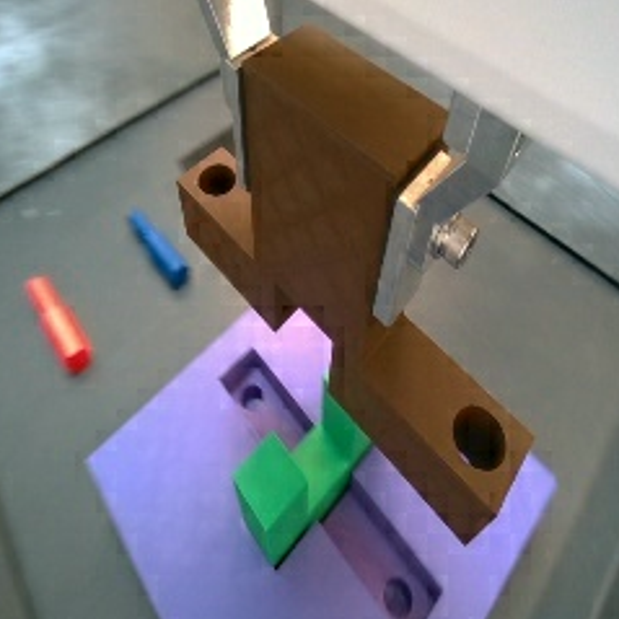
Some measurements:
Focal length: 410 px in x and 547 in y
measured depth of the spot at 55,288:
421 millimetres.
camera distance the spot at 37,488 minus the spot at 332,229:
184 millimetres.
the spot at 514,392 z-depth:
368 millimetres.
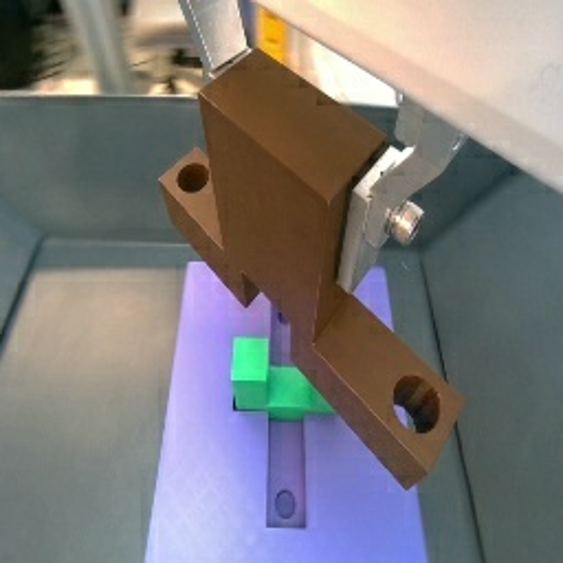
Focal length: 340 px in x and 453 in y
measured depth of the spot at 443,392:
147 millimetres.
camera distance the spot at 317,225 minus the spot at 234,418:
-214 millimetres.
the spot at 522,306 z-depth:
353 millimetres.
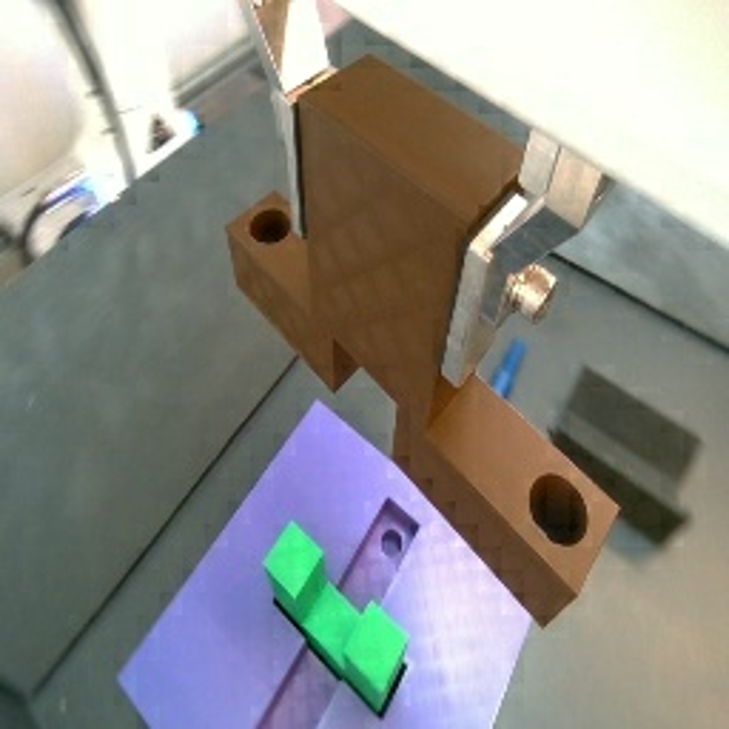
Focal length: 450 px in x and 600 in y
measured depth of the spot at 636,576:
401 millimetres.
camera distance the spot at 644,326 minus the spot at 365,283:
388 millimetres.
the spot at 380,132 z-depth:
127 millimetres.
